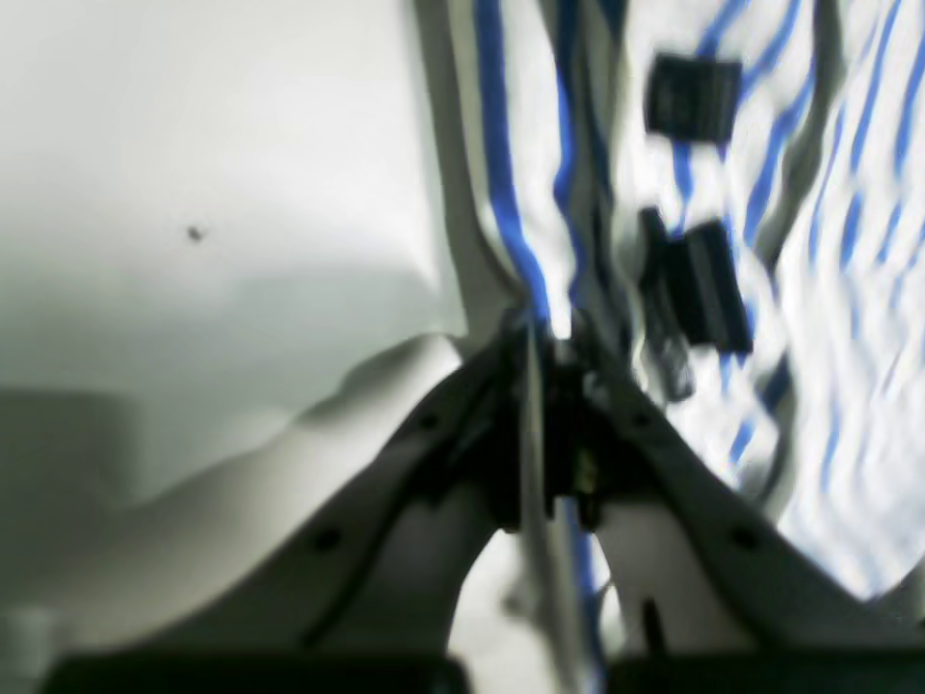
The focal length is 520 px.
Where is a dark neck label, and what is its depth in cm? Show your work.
Location: (695, 96)
Endpoints: (686, 141), (697, 57)
Span in pixels = sqrt((697 - 686)**2 + (141 - 57)**2) = 85 px
Real span ~ 2.2 cm
Distance = focal length * real span / span in pixels = 520 * 2.2 / 85 = 13.5 cm
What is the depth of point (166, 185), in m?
0.098
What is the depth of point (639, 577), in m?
0.080
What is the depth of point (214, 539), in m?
0.113
